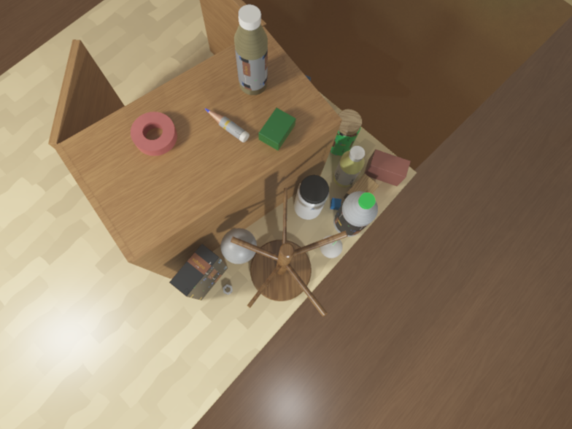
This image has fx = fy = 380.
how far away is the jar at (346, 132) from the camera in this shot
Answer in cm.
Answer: 79.8
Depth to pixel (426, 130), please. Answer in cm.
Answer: 122.9
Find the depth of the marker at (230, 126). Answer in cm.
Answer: 61.6
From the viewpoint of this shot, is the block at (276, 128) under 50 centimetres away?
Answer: No.
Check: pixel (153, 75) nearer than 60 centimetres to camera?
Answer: No.
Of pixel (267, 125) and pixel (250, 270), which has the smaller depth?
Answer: pixel (267, 125)
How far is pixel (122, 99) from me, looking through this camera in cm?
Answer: 92.3
